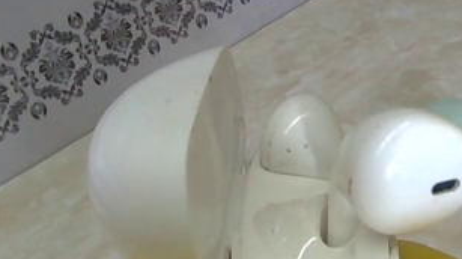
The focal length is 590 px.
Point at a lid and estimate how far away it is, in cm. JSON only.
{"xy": [166, 155], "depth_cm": 6.7}
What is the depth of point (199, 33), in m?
0.60
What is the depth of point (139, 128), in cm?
7.1
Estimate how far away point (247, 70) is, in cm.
58.1
